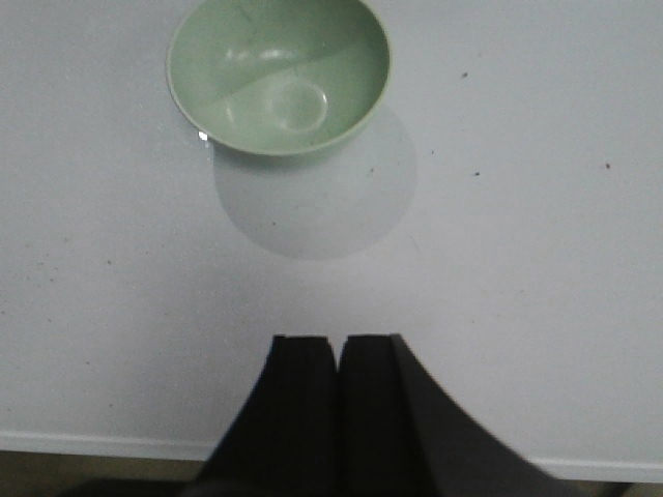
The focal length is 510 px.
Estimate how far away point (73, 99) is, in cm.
36.4
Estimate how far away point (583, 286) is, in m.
0.320
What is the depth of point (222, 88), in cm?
36.9
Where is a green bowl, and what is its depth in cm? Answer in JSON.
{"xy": [272, 77], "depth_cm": 37.4}
